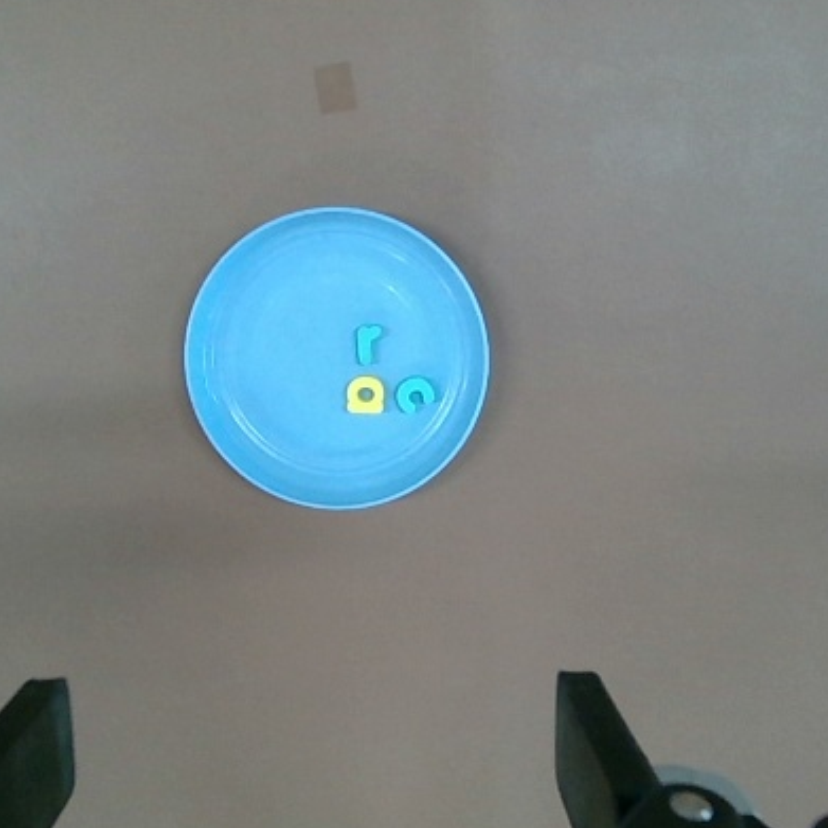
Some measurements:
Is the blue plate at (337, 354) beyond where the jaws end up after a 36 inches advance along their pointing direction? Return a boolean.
false
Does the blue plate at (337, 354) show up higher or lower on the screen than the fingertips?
higher
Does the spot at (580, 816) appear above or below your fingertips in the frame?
below
